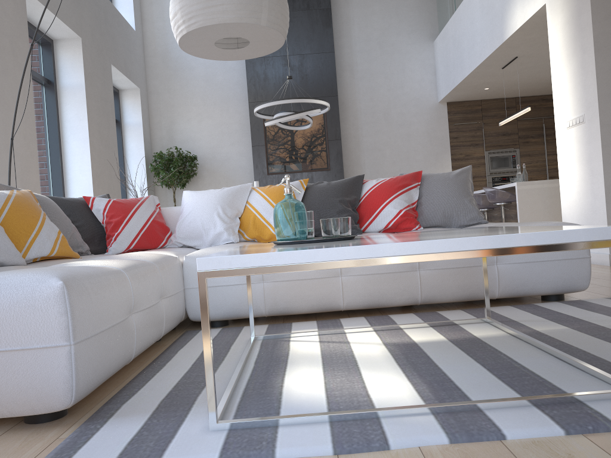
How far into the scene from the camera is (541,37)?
20.1 feet

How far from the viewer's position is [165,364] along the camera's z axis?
6.74ft

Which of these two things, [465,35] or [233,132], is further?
[233,132]

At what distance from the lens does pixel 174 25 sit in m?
2.55

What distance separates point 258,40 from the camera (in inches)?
105

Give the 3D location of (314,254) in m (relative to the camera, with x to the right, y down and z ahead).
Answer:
(0.02, 0.06, 1.32)

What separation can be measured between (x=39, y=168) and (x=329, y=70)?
4.83 meters

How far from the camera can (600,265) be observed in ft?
14.6

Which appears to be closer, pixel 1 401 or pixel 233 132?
pixel 1 401

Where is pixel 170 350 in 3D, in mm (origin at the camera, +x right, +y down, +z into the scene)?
(-588, 531, 2303)

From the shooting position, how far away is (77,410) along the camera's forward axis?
5.27 feet

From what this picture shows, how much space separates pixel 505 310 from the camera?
2654 millimetres

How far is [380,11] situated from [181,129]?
158 inches

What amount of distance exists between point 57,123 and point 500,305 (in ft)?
18.3

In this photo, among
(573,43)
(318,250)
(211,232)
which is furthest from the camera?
(573,43)

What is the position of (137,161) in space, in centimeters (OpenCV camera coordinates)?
(-276, -111, 869)

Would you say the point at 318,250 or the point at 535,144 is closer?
the point at 318,250

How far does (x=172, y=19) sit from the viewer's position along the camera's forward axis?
2.55 m

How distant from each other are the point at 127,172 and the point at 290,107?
288 centimetres

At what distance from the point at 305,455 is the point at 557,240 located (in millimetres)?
802

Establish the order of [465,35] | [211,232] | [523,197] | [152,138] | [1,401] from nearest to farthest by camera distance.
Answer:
[1,401] < [211,232] < [523,197] < [465,35] < [152,138]

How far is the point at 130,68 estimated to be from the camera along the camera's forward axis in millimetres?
8290

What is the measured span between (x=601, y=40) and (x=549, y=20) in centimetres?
84
